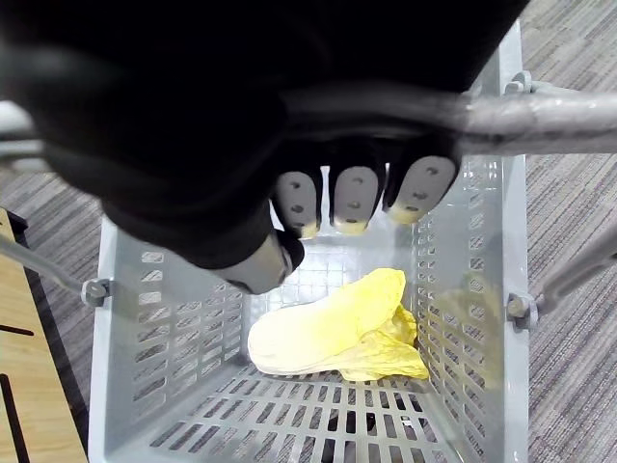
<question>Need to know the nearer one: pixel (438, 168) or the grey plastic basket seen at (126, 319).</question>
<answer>Pixel (438, 168).</answer>
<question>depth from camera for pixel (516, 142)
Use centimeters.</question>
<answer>6.4 cm.</answer>
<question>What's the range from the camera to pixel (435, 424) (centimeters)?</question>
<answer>24.3 cm.</answer>
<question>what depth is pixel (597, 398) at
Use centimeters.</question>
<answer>57.5 cm.</answer>
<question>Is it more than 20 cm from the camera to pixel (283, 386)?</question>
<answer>Yes.</answer>
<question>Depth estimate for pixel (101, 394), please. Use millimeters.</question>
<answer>195 mm.</answer>
